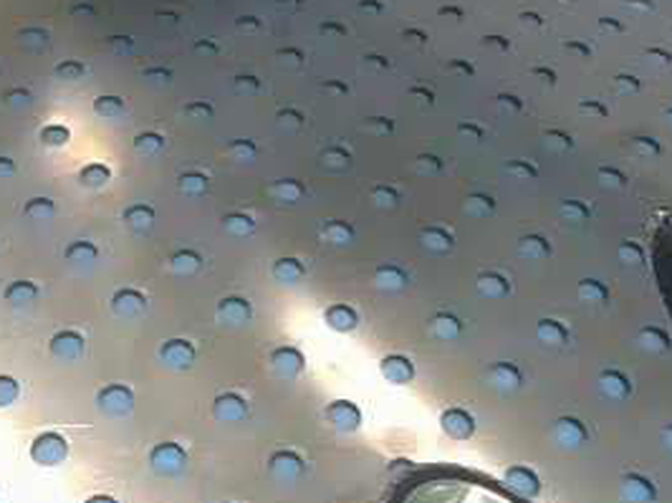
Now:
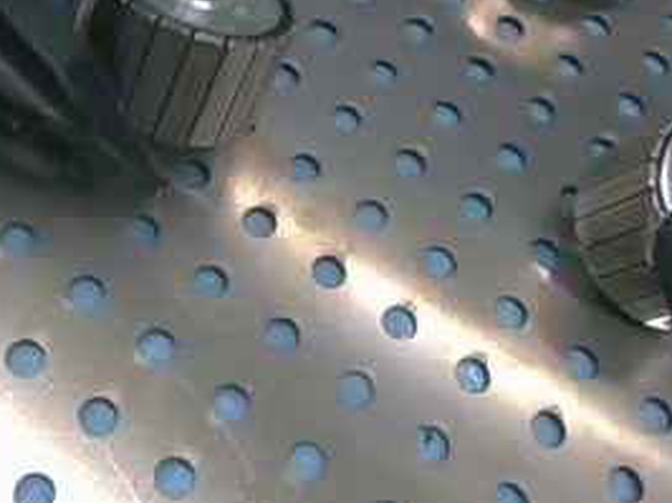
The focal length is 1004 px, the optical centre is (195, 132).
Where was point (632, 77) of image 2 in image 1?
out of view
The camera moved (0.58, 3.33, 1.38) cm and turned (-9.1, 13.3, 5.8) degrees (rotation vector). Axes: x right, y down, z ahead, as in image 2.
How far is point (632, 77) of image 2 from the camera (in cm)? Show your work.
Same point in image 1: out of view, so can't triangulate
Depth ≈ 26.1 cm
